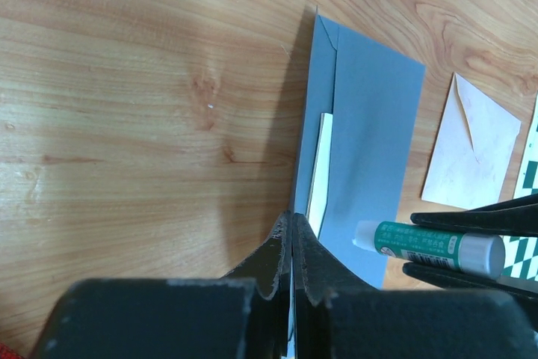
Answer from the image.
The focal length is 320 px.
the green-and-white glue stick located at (465, 252) span across: 17mm
the green-and-white glue stick located at (465, 252) length: 75mm
